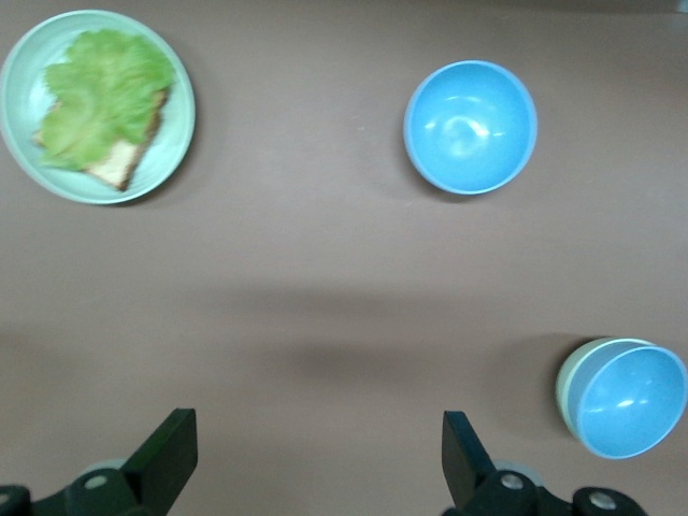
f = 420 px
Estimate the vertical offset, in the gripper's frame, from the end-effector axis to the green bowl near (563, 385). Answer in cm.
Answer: down by 10.4 cm
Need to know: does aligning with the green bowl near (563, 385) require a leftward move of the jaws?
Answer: no
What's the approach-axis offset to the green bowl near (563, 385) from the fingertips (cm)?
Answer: 29.9 cm
